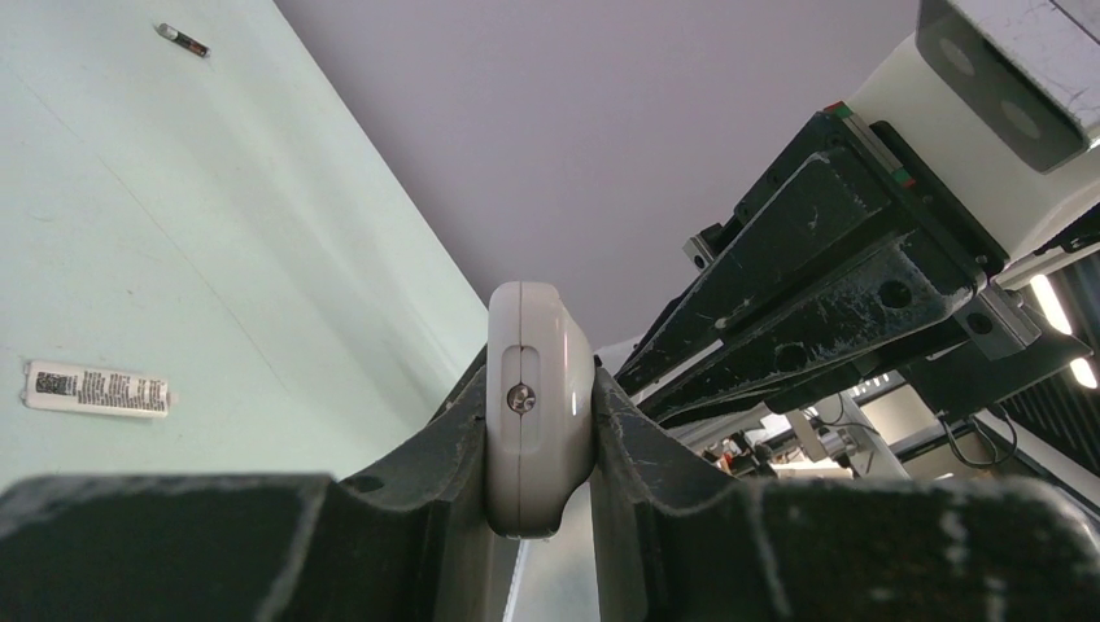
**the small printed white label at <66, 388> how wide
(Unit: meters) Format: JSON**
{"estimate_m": 0.021}

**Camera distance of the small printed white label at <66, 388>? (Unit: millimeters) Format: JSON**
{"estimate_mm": 254}

